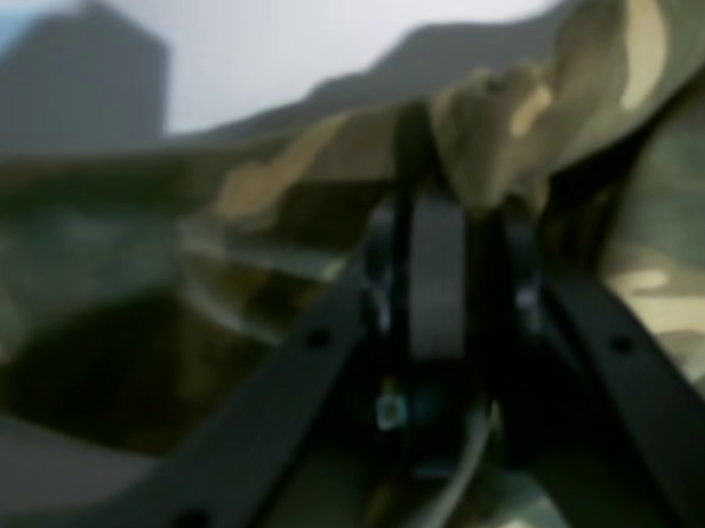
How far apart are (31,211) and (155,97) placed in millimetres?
40

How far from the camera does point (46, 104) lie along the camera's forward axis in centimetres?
16.2

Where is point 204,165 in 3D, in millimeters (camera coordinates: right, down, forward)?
(-28, -20, 138)

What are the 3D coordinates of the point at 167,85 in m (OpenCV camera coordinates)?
(-0.041, -0.041, 0.162)

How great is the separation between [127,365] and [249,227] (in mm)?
46

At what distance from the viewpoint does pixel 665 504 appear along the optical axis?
0.055m

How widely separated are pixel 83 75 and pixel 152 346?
6.3cm

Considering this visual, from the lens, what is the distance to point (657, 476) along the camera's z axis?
57 millimetres

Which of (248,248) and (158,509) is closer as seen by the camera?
(158,509)

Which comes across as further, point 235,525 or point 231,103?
point 231,103

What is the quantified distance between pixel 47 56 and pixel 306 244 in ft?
0.249

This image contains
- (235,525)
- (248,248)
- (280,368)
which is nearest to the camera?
(235,525)

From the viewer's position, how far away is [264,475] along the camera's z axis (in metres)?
0.065

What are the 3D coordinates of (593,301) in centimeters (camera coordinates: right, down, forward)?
(3.3, 0.5, 8.6)

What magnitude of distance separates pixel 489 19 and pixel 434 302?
0.320ft

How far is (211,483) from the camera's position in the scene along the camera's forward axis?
0.065 meters

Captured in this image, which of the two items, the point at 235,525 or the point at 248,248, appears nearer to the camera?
the point at 235,525

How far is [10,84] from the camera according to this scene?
0.161 metres

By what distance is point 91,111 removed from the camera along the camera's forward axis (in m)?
0.163

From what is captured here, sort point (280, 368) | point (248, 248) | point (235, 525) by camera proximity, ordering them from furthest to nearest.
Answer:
point (248, 248) → point (280, 368) → point (235, 525)

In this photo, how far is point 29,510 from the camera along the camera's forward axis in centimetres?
20.2

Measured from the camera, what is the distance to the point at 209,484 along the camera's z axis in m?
0.065

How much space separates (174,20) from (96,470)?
4.94 inches
